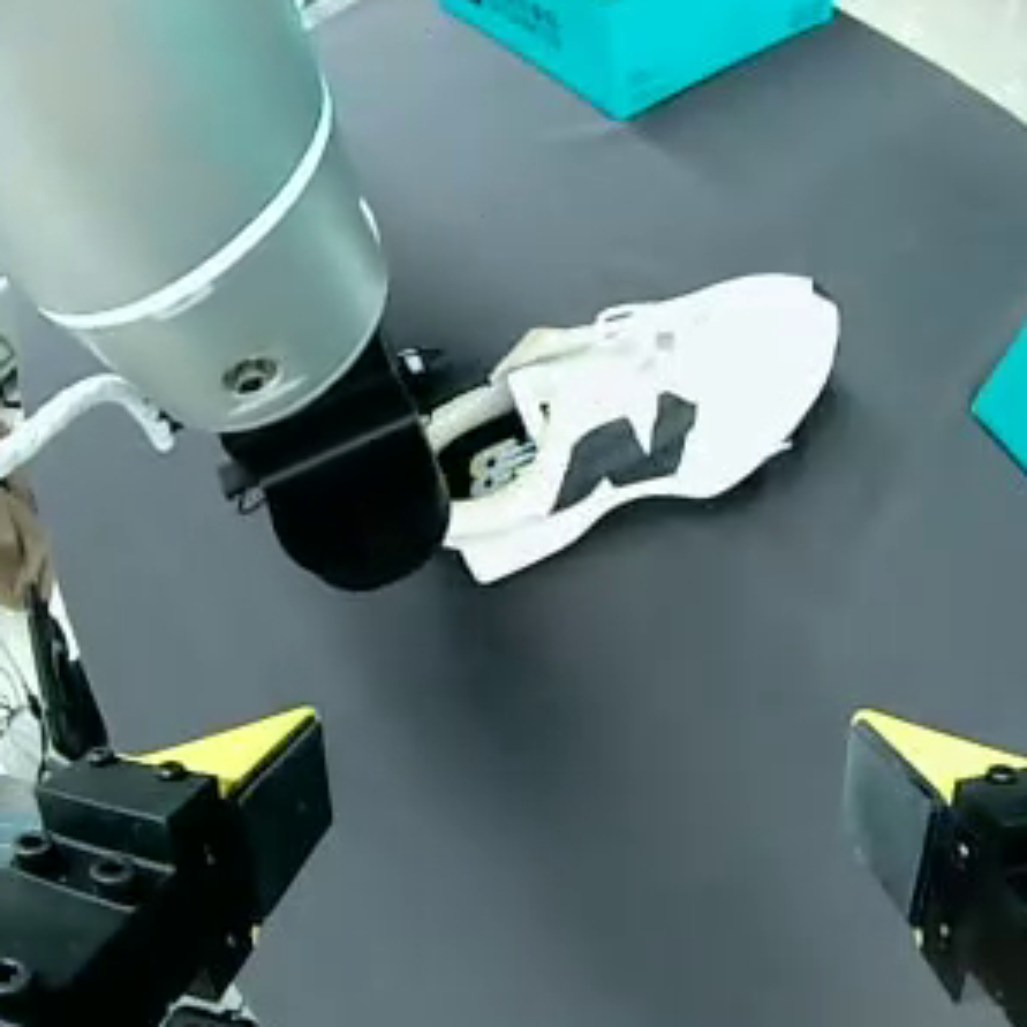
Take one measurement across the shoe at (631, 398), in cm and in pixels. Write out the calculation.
True size ≈ 11.5 cm
Edges: (600, 317), (668, 495)
Apparent size = √((668 − 600)² + (495 − 317)²) = 191 px
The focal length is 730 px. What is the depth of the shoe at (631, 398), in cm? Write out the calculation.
Distance = focal length × true size ÷ apparent size = 730 × 11.5 ÷ 191 = 44.0 cm
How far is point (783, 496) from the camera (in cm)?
46.0
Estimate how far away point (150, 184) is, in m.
0.114
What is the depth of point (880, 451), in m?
0.463
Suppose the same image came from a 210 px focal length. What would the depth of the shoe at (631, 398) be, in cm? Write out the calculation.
Distance = focal length × true size ÷ apparent size = 210 × 11.5 ÷ 191 = 12.6 cm
